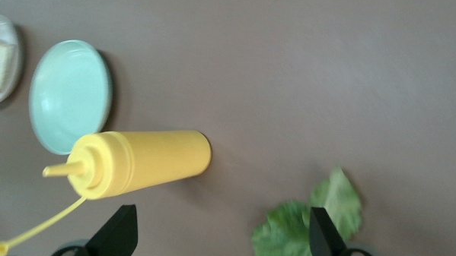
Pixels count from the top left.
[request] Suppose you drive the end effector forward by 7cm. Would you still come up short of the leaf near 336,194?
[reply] Yes
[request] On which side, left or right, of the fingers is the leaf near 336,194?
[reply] Right
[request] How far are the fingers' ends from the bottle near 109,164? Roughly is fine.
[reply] ~0.15m
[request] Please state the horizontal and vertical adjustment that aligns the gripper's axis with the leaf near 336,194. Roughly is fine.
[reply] Right 0.11m / down 0.05m
